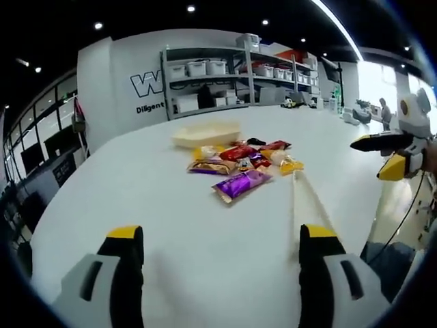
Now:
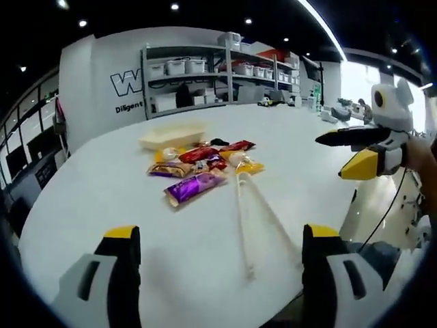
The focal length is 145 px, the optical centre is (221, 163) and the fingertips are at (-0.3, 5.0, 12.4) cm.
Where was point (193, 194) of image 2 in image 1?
[244, 190]
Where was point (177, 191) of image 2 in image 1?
[228, 187]
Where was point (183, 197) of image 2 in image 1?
[235, 193]
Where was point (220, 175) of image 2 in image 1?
[266, 173]
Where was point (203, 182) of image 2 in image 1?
[253, 178]
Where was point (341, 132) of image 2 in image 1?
[373, 138]
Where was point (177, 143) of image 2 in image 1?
[215, 141]
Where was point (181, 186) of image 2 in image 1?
[232, 182]
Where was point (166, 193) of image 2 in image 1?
[215, 190]
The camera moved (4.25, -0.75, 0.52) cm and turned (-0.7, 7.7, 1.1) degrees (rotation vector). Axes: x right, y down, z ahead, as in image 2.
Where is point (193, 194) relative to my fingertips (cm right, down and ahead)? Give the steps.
Match in image 1: (244, 190)
Lens distortion: small
With the camera's turn undone = (244, 190) rotated by (0.7, -7.7, -1.1) degrees = (225, 188)
Shift in x = 225 - 193 = 32 px
Pixels from centre = 225 - 221 = 4 px
Depth = (focal length · move right - pixels from centre · move ahead) / shift = (145 · 4.25 - 4 · 0.52) / 32 = (616.25 - 2.08) / 32 = 614.17 / 32 = 19.2 cm
Right of the camera = (x - centre x) · depth / focal length = (193 - 221) · 19.2 / 145 = -3.7 cm
Down from the camera = (y - centre y) · depth / focal length = (194 - 163) · 19.2 / 145 = 4.1 cm
Offset = (right, down, depth) - fingertips = (-3.7, 4.1, 19.2) - (-0.3, 5.0, 12.4) = (-3.4, -0.9, 6.8) cm
Between the fingers? no
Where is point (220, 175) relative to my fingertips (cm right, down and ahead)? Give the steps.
Match in image 1: (266, 173)
Lens distortion: too large to triangulate
Estimated depth ≈ 21.2 cm
Right of the camera = (x - centre x) · depth / focal length = (220 - 221) · 21.2 / 145 = -0.1 cm
Down from the camera = (y - centre y) · depth / focal length = (175 - 163) · 21.2 / 145 = 1.8 cm
Offset = (right, down, depth) - fingertips = (-0.1, 1.8, 21.2) - (-0.3, 5.0, 12.4) = (0.2, -3.2, 8.8) cm
Between the fingers? no
